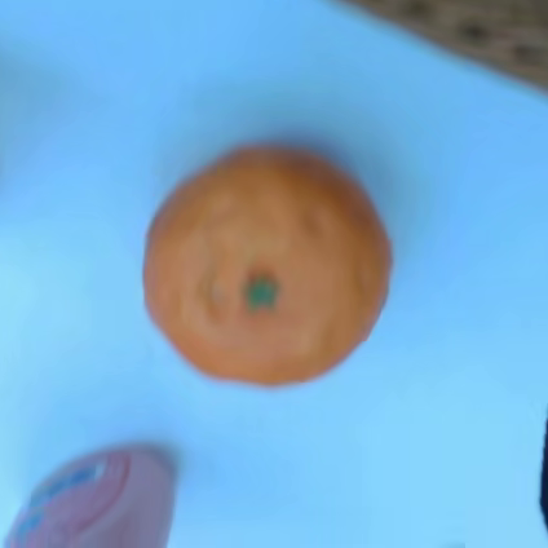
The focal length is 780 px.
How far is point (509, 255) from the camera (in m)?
0.273
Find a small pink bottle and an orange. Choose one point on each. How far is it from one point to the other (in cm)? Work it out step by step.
Small pink bottle: pixel (94, 496), depth ≈ 24.9 cm
Orange: pixel (268, 264), depth ≈ 20.3 cm
Offset across the image ≈ 9.1 cm
Depth offset = 24.9 - 20.3 = 4.6 cm
Straight-line distance = √(offset across the image² + depth offset²) = √(9.1² + 4.6²) = 10.2 cm
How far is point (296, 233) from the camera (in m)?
0.203
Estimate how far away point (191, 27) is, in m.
0.258
